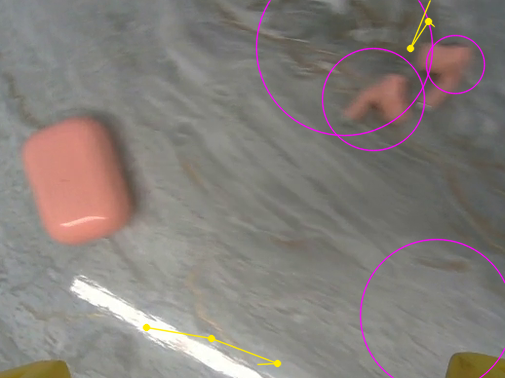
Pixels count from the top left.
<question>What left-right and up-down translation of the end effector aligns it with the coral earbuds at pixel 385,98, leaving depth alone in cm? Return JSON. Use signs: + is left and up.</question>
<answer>{"left_cm": -5.9, "up_cm": 5.1}</answer>
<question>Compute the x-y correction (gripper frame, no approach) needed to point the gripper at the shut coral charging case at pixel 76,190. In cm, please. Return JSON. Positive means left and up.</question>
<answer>{"left_cm": 8.7, "up_cm": 1.1}</answer>
